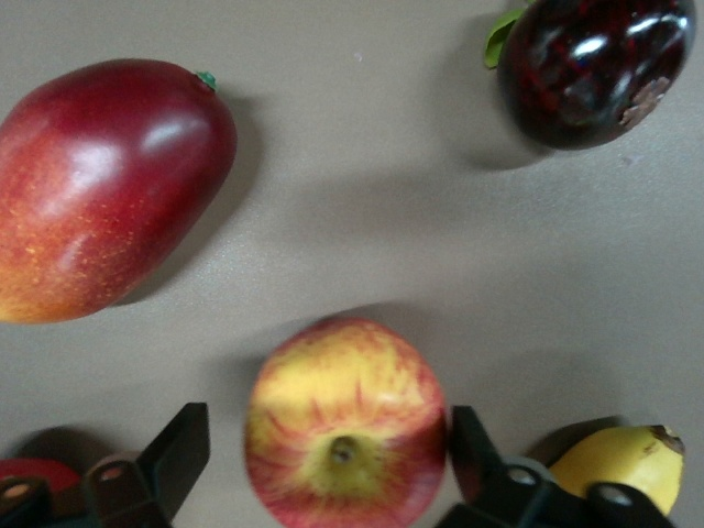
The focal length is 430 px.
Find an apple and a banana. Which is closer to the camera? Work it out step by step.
Apple: pixel (345, 428), depth ≈ 13.1 cm
Banana: pixel (641, 457), depth ≈ 17.3 cm
Depths: 13.1 < 17.3
Answer: apple
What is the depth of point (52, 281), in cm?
14.2
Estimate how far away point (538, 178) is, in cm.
18.7
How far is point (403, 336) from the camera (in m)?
0.194
